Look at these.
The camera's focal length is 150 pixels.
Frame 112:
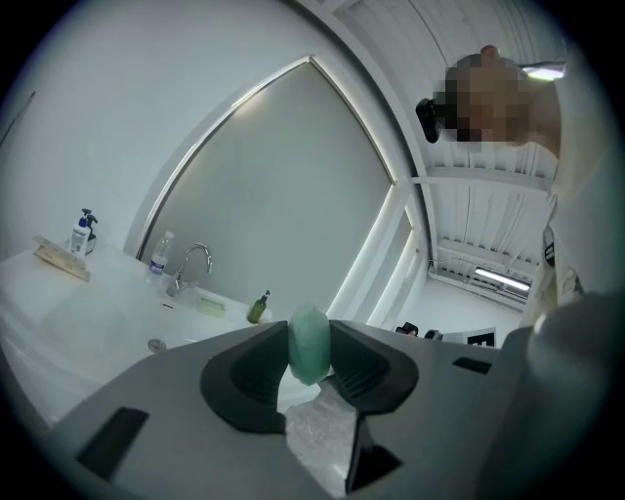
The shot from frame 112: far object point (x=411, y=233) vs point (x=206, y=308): Point (x=411, y=233).
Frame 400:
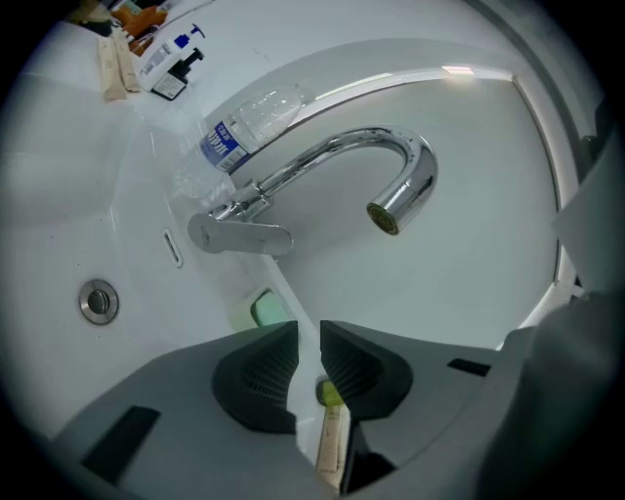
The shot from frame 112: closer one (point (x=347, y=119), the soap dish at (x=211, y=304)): The soap dish at (x=211, y=304).
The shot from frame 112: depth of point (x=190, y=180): 58.3 centimetres.
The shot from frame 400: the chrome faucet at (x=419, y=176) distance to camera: 6.8 centimetres.
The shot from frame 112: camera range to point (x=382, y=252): 144.4 centimetres.
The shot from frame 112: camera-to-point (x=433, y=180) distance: 133.6 centimetres.
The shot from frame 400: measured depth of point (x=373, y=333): 7.5 centimetres.
